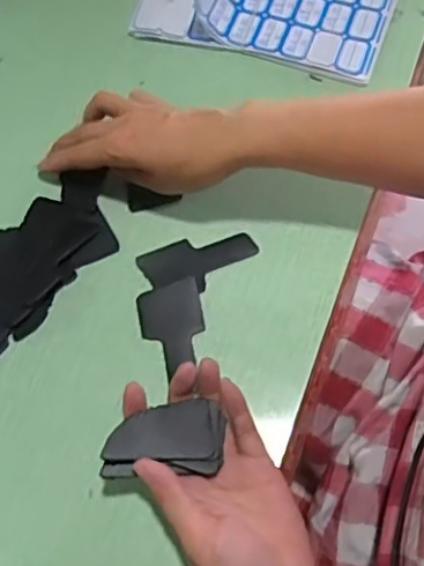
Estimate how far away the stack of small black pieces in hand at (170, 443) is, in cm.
41.2
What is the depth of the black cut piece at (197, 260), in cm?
50.0
